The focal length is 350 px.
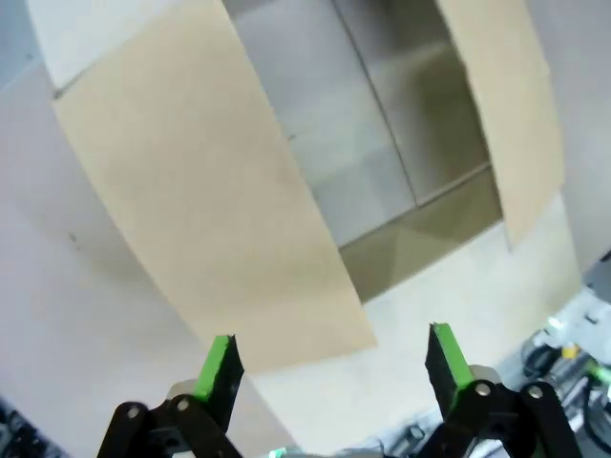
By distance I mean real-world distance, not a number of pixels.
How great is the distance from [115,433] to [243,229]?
5.23 inches

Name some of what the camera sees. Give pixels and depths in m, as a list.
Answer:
- box (401, 143): 0.331 m

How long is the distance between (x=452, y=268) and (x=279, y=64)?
0.233 meters

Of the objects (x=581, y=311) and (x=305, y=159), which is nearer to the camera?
(x=305, y=159)

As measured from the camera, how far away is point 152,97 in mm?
165

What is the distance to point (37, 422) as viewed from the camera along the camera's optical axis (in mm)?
370

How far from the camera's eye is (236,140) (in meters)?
0.174

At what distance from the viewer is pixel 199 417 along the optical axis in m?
0.092

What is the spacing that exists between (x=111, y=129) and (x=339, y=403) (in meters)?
0.281

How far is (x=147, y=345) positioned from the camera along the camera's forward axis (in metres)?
0.357

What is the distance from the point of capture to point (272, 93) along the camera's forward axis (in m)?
0.292

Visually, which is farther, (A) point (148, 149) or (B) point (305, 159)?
(B) point (305, 159)

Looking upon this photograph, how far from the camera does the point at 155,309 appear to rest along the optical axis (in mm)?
343

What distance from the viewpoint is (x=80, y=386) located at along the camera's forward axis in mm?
361

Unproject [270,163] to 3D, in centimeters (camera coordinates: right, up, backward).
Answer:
(-1.8, 3.7, -17.8)

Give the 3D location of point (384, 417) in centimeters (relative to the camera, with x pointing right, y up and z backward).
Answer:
(7.5, -17.4, -29.2)

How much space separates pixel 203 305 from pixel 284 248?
76 millimetres

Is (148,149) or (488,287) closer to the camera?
(148,149)
